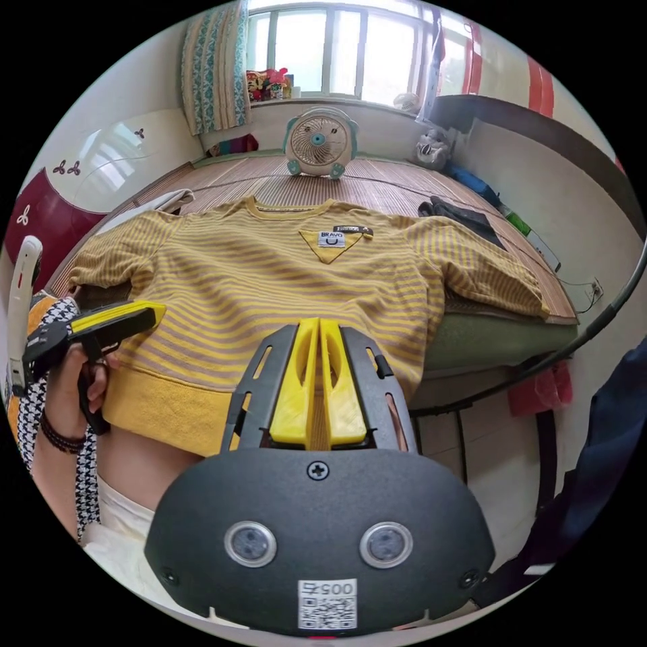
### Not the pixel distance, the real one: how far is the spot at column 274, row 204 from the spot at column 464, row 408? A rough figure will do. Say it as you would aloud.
one hundred sixteen centimetres

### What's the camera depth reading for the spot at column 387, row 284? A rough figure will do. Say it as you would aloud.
thirty-four centimetres

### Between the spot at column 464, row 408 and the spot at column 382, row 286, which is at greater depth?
the spot at column 464, row 408

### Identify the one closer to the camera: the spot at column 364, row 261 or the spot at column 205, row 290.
the spot at column 205, row 290

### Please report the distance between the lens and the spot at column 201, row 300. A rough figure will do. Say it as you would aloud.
twenty-eight centimetres

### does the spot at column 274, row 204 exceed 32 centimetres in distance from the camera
yes

